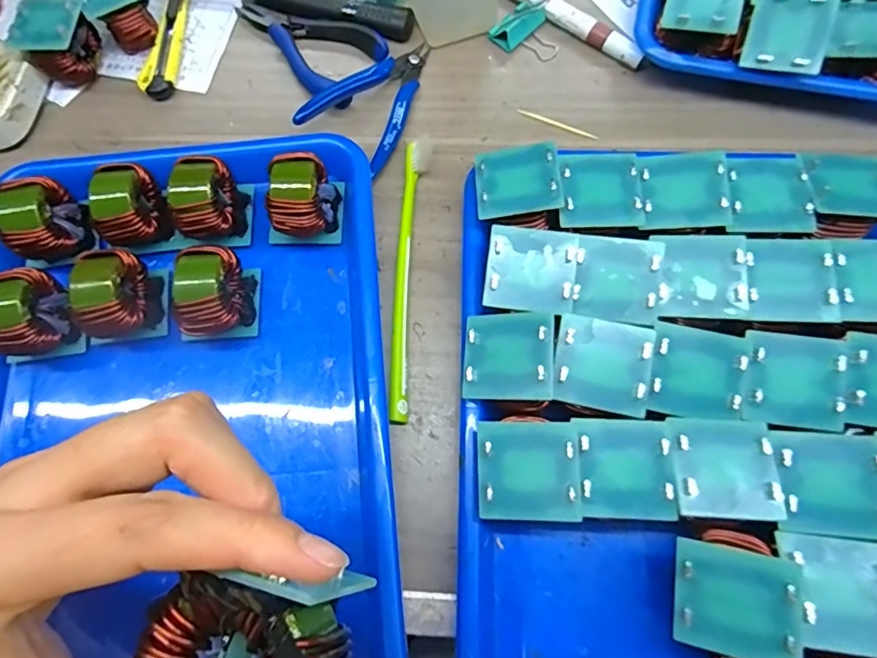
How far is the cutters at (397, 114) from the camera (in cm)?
37.3
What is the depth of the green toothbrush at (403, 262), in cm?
33.3
